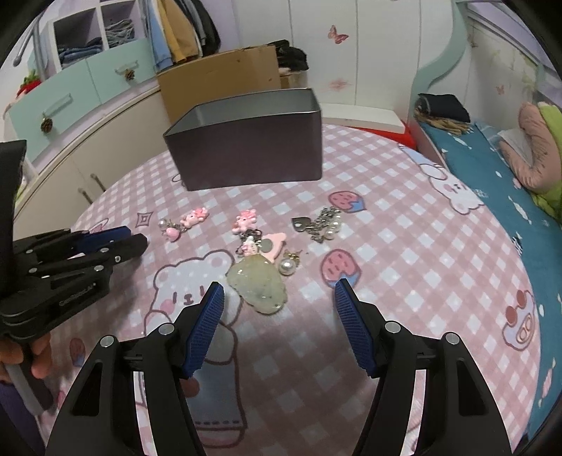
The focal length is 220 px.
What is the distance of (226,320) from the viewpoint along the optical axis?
0.410 ft

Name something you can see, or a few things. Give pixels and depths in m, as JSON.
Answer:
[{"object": "pale green shell pendant", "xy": [258, 284], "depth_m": 0.134}, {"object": "heart tag", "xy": [301, 224], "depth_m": 0.167}]

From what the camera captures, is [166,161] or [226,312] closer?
[226,312]

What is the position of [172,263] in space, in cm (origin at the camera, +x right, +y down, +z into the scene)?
(-8.3, 2.4, 15.8)

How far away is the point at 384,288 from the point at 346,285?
35mm

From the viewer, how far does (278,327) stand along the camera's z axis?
0.119 m

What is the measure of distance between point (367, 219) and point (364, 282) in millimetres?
56

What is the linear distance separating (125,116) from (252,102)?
0.735m

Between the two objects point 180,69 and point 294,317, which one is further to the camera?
point 180,69

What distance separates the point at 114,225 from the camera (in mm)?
201

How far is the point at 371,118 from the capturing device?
1037 mm

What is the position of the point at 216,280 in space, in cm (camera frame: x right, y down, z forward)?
(-4.2, 3.2, 14.4)

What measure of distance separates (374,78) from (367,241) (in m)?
1.428

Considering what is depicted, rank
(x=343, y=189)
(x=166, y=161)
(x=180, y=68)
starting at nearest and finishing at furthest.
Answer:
1. (x=343, y=189)
2. (x=166, y=161)
3. (x=180, y=68)

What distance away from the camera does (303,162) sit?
0.611 ft

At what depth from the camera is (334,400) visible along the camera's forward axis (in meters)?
0.087

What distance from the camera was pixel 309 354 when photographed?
106mm

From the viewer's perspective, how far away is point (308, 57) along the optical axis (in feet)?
3.362
